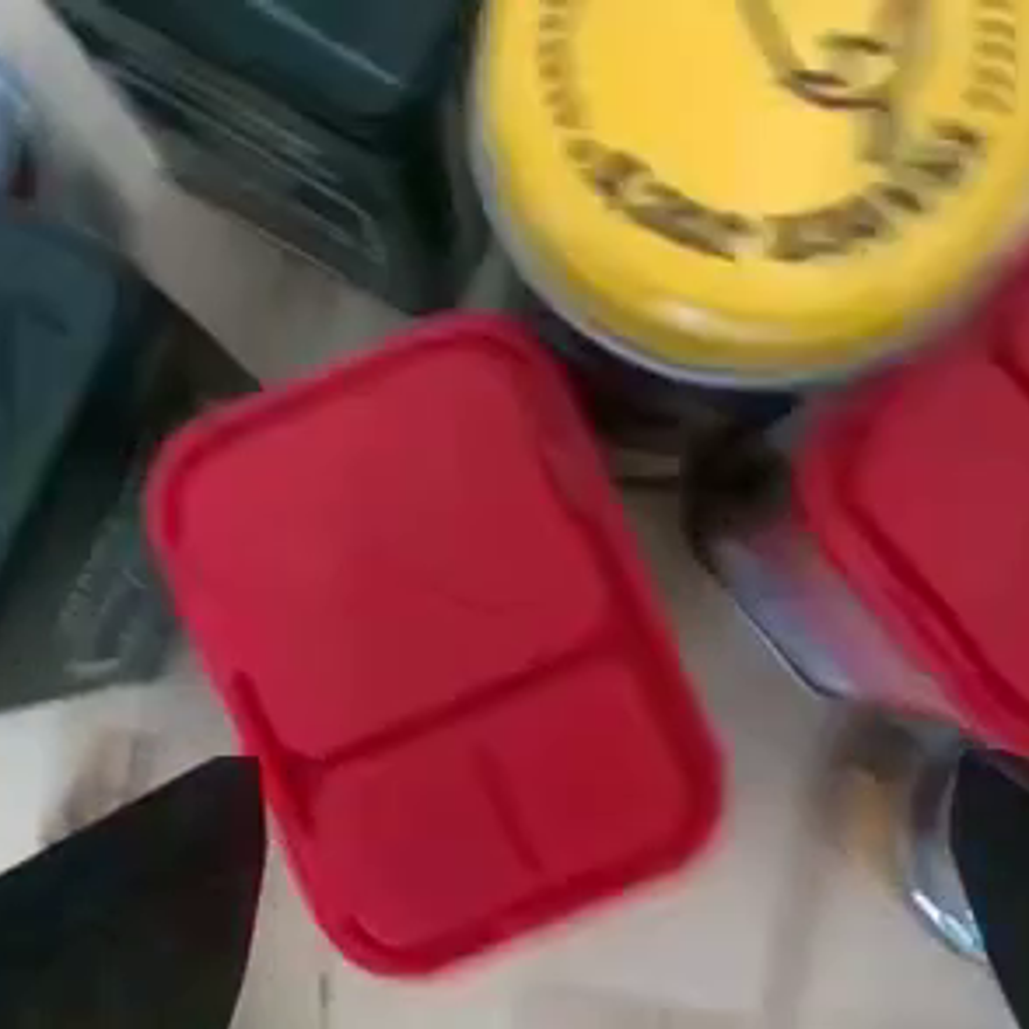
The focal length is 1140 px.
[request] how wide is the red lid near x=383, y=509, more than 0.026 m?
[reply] yes
